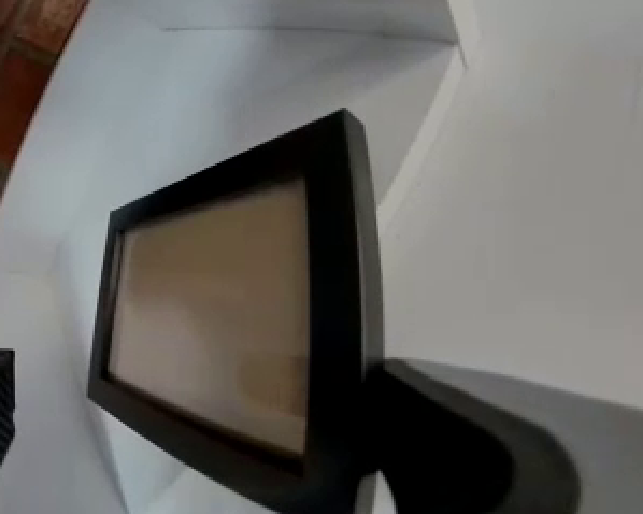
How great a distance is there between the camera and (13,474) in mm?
100

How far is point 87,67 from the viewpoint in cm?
17.3

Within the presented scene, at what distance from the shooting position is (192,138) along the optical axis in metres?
0.164

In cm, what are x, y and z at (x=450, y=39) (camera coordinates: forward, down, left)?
(10.5, -7.1, -5.1)

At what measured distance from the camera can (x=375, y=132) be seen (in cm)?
11.9

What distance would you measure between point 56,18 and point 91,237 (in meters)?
0.218

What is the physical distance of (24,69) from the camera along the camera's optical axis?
0.178 meters

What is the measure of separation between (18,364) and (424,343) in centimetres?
22.6

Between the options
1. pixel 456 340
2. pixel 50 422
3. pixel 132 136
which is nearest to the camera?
pixel 456 340

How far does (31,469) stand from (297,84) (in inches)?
9.20

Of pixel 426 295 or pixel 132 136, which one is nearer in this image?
pixel 426 295

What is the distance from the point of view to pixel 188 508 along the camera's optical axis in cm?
13.5

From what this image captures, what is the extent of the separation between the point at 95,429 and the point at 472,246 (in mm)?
217

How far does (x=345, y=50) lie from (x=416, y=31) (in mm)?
32

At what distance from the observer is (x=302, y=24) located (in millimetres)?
133

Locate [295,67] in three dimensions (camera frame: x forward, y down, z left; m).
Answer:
(0.138, -0.086, 0.007)

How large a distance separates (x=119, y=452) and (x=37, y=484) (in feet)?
0.165

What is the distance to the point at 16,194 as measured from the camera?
177mm

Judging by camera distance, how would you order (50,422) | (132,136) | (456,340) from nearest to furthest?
(456,340)
(50,422)
(132,136)

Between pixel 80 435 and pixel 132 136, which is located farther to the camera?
pixel 132 136

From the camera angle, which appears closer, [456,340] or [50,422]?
[456,340]

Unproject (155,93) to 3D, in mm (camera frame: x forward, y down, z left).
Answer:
(189, -116, 110)

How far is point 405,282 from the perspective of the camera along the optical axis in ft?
0.395
